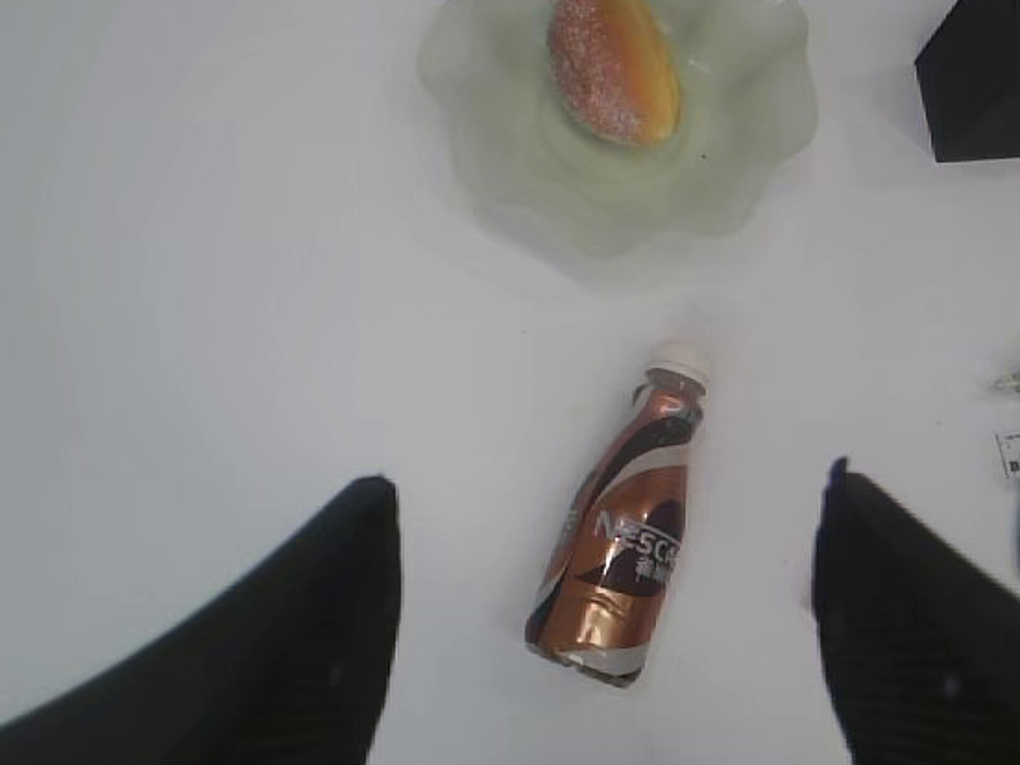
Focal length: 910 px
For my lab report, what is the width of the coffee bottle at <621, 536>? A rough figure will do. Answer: It's about 54 mm across.
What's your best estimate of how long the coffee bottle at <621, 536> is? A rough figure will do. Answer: Maybe 153 mm.
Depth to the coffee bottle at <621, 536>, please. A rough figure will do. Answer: 420 mm or so.
